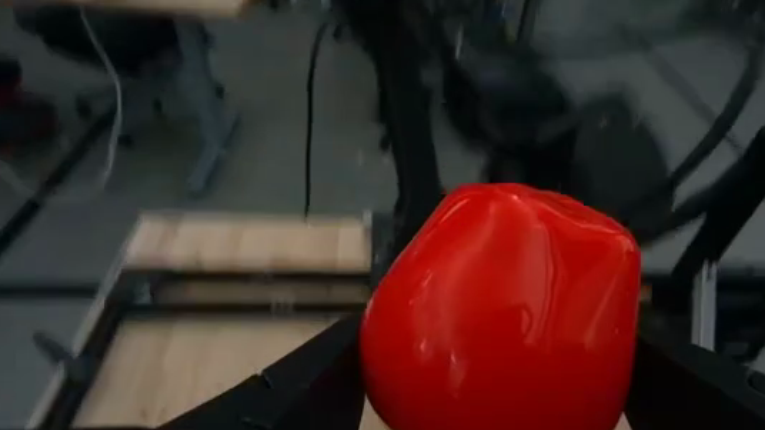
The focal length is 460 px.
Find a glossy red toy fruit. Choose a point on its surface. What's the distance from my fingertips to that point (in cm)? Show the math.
Where the fingertips would meet: pixel (492, 342), depth ≈ 11.0 cm
Glossy red toy fruit: pixel (498, 327), depth ≈ 7.4 cm
Ahead = object depth - fingertip depth = 7.4 - 11.0 = -3.6 cm
Right of the fingertips ≈ -0.2 cm
Down from the fingertips ≈ -0.8 cm
Distance = √(ahead² + right² + down²) = √((-3.6)² + (-0.2)² + (-0.8)²) = 3.7 cm
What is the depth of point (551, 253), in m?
0.076
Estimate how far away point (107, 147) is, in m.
1.879
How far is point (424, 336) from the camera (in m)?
0.077
